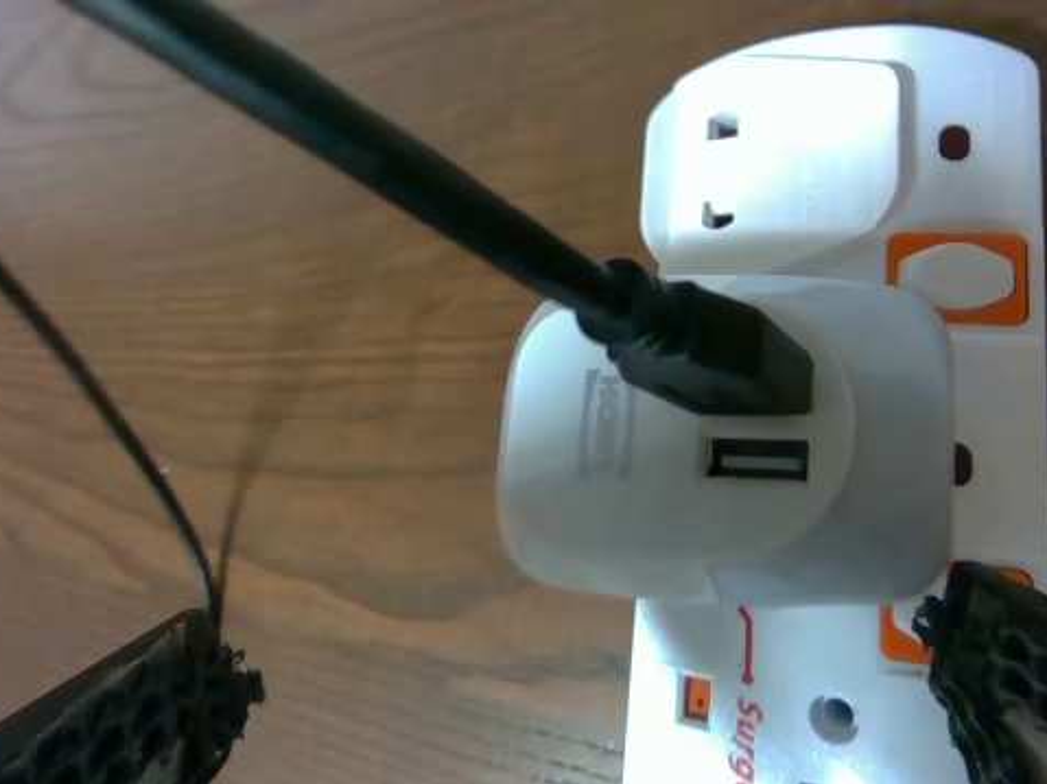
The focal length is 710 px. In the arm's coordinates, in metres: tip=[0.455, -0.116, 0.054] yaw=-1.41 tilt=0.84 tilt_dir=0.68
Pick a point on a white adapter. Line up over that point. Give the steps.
White adapter: at (763, 512)
Going straight down, the gripper lands at: (666, 633)
Error right in the image ≈ 0.026 m
Error up in the image ≈ 0.018 m
Image right, in the arm's axes = (cos(yaw), sin(yaw)) = (cos(-1.41), sin(-1.41)) = (0.160, -0.987)
Image up, in the arm's axes = (-sin(yaw), cos(yaw)) = (0.987, 0.160)
Move = error right · image right + error up · image up = 0.026 · (0.160, -0.987) + 0.018 · (0.987, 0.160) = (0.022, -0.023) m
New position = tip + move = (0.455, -0.116) + (0.022, -0.023) = (0.477, -0.139) m
Distance to move = √(0.022² + (-0.023)²) = 0.032 m
Already lined up (within 0.02 m)? 0.032 ≥ 0.02, so no
